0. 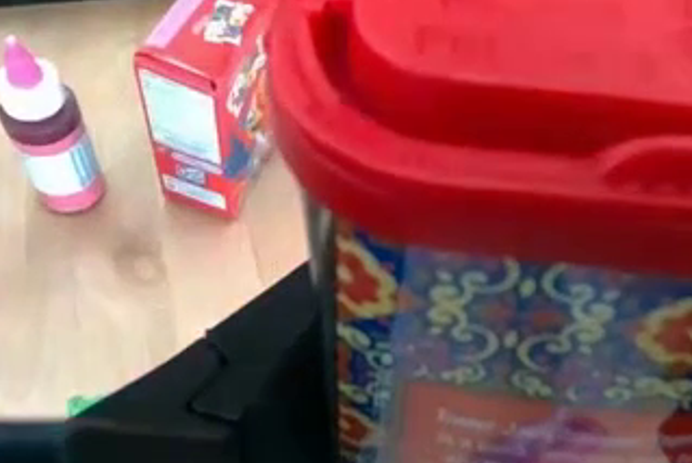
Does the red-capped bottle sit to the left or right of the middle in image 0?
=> left
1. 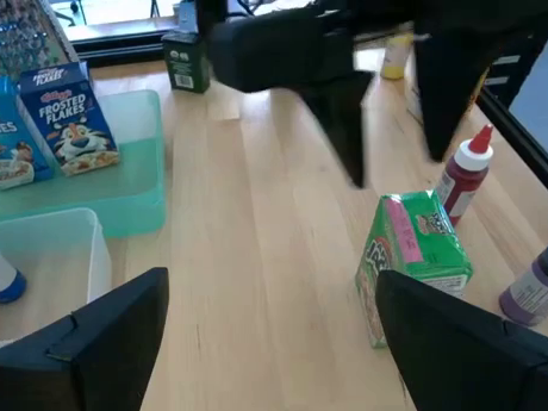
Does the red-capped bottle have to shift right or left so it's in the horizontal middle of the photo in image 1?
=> left
